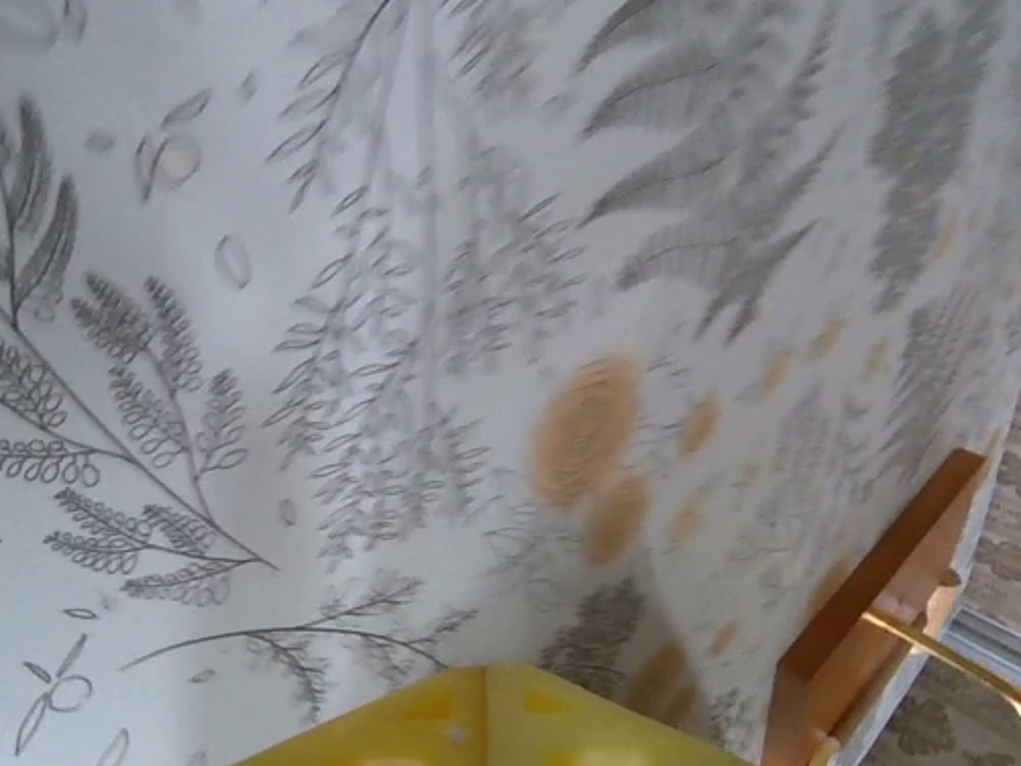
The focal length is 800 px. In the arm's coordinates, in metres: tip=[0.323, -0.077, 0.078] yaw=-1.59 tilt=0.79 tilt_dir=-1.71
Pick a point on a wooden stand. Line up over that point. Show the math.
Wooden stand: at (885, 608)
Spot straight below the gripper: (227, 494)
Offset right in the picture ≈ 0.359 m
Offset up in the picture ≈ -0.261 m
Picture right, in the arm's axes = (cos(yaw), sin(yaw)) = (cos(-1.59), sin(-1.59)) = (-0.019, -1.000)
Picture up, in the arm's axes = (-sin(yaw), cos(yaw)) = (1.000, -0.019)
Move = offset right × picture right + offset up × picture up = 0.359 × (-0.019, -1.000) + (-0.261) × (1.000, -0.019) = (-0.268, -0.354) m
New position = tip + move = (0.323, -0.077) + (-0.268, -0.354) = (0.055, -0.431) m
Length of the move = √((-0.268)² + (-0.354)²) = 0.444 m
Lined up before moving (within 0.02 m)? 0.444 ≥ 0.02, so no
